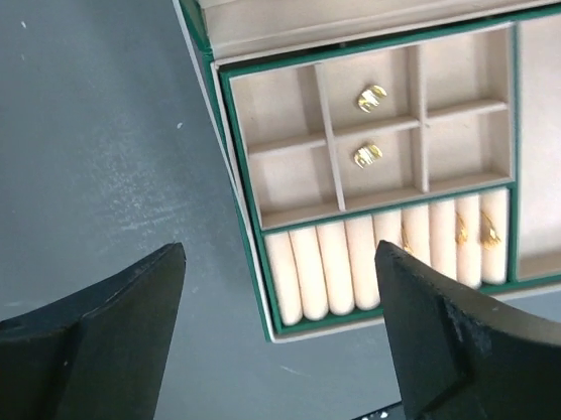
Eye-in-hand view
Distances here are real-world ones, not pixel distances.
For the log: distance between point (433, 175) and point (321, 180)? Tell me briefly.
Best guess: 66 millimeters.

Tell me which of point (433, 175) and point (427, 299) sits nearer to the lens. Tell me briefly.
point (427, 299)

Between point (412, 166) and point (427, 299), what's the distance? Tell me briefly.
Approximately 145 millimeters.

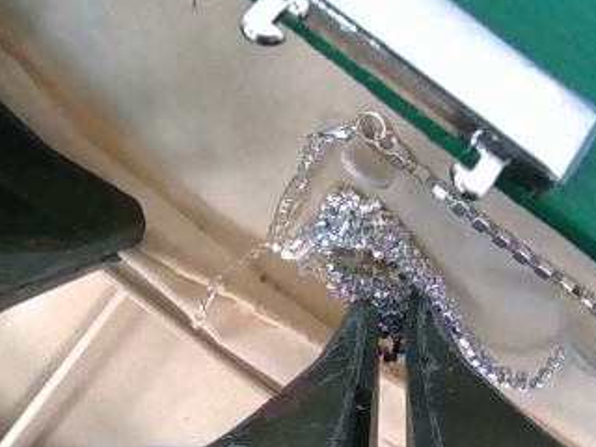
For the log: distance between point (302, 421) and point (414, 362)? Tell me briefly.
Best guess: 27 millimeters.

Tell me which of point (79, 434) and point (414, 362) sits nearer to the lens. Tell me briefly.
point (414, 362)

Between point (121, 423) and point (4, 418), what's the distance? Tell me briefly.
Approximately 40 millimeters.

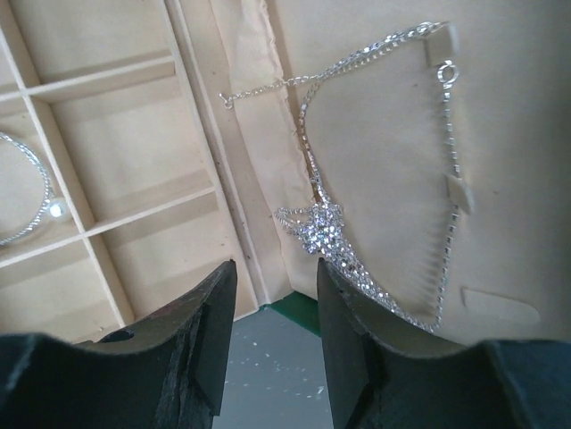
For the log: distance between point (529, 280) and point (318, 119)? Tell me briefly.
Best guess: 94 millimeters.

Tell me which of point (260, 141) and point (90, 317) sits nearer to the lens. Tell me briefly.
point (260, 141)

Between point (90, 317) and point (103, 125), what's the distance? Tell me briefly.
Approximately 129 millimeters.

